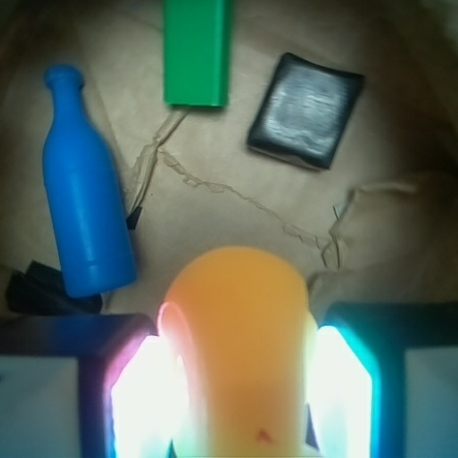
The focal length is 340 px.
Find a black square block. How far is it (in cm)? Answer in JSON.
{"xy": [306, 110], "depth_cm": 15.4}
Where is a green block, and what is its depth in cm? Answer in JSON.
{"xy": [193, 28], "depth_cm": 14.8}
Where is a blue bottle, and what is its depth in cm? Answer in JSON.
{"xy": [83, 194], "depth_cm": 15.1}
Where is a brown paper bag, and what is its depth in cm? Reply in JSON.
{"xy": [253, 194], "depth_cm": 18.3}
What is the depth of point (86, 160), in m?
0.153
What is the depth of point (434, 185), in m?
0.173
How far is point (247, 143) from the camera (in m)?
0.161
